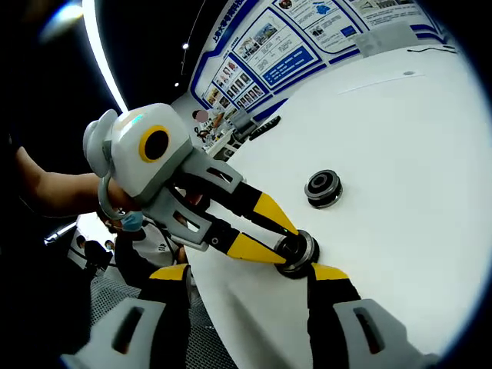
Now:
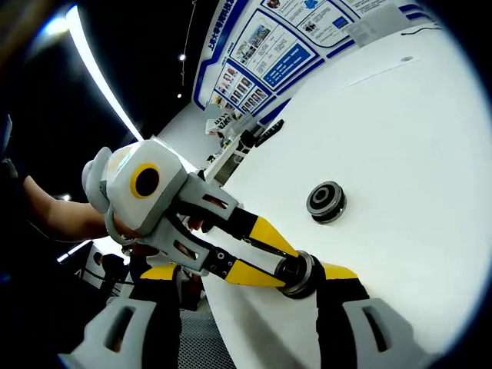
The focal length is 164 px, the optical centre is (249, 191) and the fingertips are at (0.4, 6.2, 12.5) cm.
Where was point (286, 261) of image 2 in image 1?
[286, 239]
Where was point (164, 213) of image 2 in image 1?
[164, 183]
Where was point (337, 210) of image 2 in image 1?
[333, 196]
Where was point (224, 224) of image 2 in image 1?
[226, 199]
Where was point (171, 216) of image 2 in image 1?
[171, 187]
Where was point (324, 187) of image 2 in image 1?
[323, 174]
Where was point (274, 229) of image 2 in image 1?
[277, 206]
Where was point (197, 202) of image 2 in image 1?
[202, 174]
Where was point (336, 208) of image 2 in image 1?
[332, 194]
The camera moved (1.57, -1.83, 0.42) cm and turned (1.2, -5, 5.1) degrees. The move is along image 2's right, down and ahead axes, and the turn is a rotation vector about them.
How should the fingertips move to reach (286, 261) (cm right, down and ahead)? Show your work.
Same point in image 1: (286, 239)
Lens distortion: too large to triangulate
Depth by eye ≈ 13.5 cm
Right of the camera ≈ 3.4 cm
Down from the camera ≈ 6.4 cm
From the fingertips = (right, down, depth) - fingertips = (3.4, 6.4, 13.5) - (0.4, 6.2, 12.5) = (3.0, 0.2, 1.0) cm
Would closing now pinch that exact spot? maybe
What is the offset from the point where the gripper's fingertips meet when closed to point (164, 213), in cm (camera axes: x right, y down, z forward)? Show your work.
Same point in image 1: (164, 183)
Lens distortion: too large to triangulate
Depth by eye ≈ 13.8 cm
Right of the camera ≈ -8.0 cm
Down from the camera ≈ 2.1 cm
From the fingertips = (right, down, depth) - fingertips = (-8.0, 2.1, 13.8) - (0.4, 6.2, 12.5) = (-8.4, -4.1, 1.3) cm
Would closing now pinch that exact spot? no
